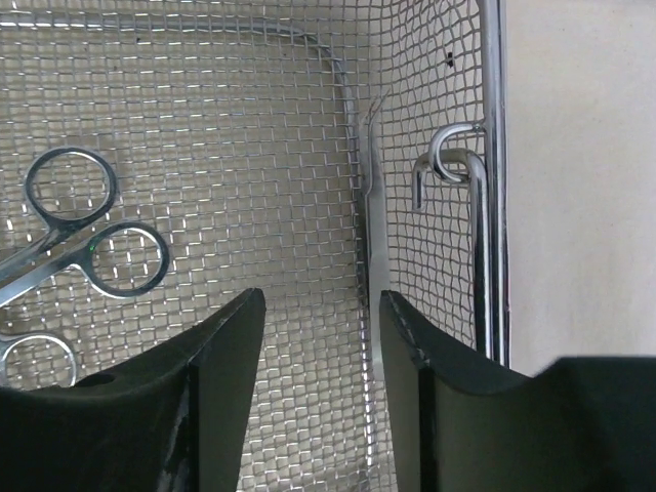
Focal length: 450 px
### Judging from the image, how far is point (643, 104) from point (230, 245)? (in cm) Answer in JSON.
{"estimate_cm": 21.8}

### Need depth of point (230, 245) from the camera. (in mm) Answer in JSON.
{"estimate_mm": 171}

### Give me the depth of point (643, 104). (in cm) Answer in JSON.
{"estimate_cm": 22.1}

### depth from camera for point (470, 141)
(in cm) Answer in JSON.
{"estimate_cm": 12.3}

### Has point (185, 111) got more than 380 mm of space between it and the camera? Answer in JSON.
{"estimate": false}

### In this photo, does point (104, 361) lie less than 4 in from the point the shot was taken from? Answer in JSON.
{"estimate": false}

